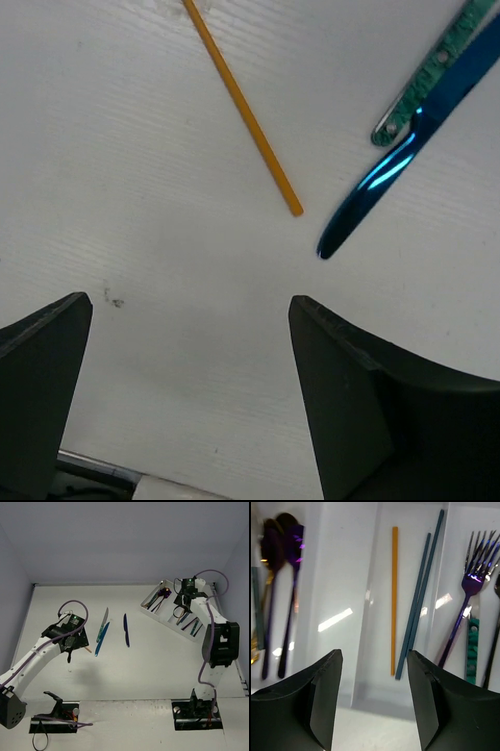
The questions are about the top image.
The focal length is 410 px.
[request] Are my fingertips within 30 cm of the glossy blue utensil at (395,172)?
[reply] Yes.
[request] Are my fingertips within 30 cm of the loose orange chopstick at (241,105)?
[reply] Yes.
